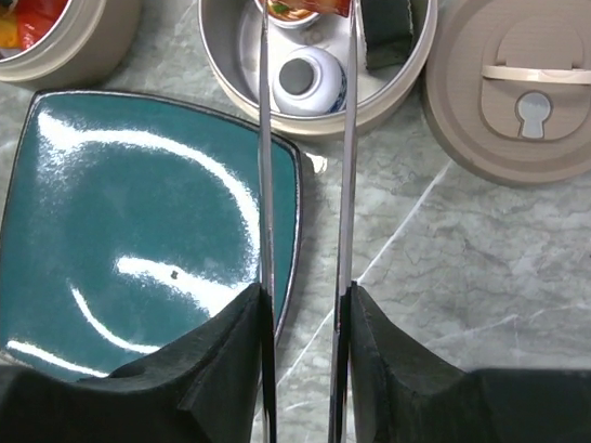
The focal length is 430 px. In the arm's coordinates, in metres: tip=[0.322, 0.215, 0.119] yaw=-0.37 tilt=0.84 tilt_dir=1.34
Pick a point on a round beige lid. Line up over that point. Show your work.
Round beige lid: pixel (542, 73)
Spot straight below the gripper: (341, 263)
Gap right in the image ≈ 0.099 m
Gap up in the image ≈ 0.095 m
Image right, in the arm's axes = (cos(yaw), sin(yaw)) = (cos(-0.37), sin(-0.37)) = (0.932, -0.362)
Image up, in the arm's axes = (-sin(yaw), cos(yaw)) = (0.362, 0.932)
Move = gap right · image right + gap up · image up = 0.099 · (0.932, -0.362) + 0.095 · (0.362, 0.932) = (0.127, 0.053) m
Goal = tip + move = (0.322, 0.215) + (0.127, 0.053) = (0.449, 0.268) m
Length of the move = √(0.127² + 0.053²) = 0.138 m
Already lined up (within 0.02 m)? 0.138 ≥ 0.02, so no
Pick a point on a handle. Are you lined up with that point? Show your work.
Handle: pixel (576, 76)
Spot straight below the gripper: (341, 263)
Gap right in the image ≈ 0.113 m
Gap up in the image ≈ 0.092 m
Image right, in the arm's axes = (cos(yaw), sin(yaw)) = (cos(-0.37), sin(-0.37)) = (0.932, -0.362)
Image up, in the arm's axes = (-sin(yaw), cos(yaw)) = (0.362, 0.932)
Move = gap right · image right + gap up · image up = 0.113 · (0.932, -0.362) + 0.092 · (0.362, 0.932) = (0.139, 0.045) m
Goal = tip + move = (0.322, 0.215) + (0.139, 0.045) = (0.461, 0.260) m
Length of the move = √(0.139² + 0.045²) = 0.146 m
Lined up (within 0.02 m)? 0.146 ≥ 0.02, so no
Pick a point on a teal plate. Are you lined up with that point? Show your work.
Teal plate: pixel (131, 232)
Spot straight below the gripper: (341, 263)
Gap right in the image ≈ -0.128 m
Gap up in the image ≈ 0.019 m
Image right, in the arm's axes = (cos(yaw), sin(yaw)) = (cos(-0.37), sin(-0.37)) = (0.932, -0.362)
Image up, in the arm's axes = (-sin(yaw), cos(yaw)) = (0.362, 0.932)
Move = gap right · image right + gap up · image up = -0.128 · (0.932, -0.362) + 0.019 · (0.362, 0.932) = (-0.112, 0.064) m
Goal = tip + move = (0.322, 0.215) + (-0.112, 0.064) = (0.210, 0.279) m
Length of the move = √((-0.112)² + 0.064²) = 0.129 m
Lined up (within 0.02 m)? 0.129 ≥ 0.02, so no
